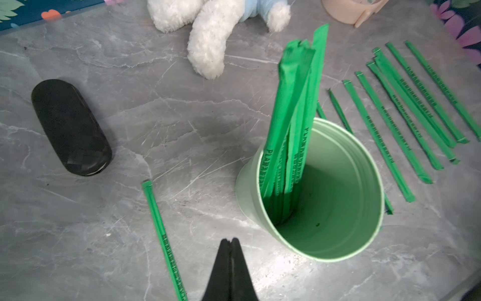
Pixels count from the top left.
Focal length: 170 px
> What is the real-world size of the black oblong case at its longest, in metres? Return JSON.
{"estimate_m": 0.167}
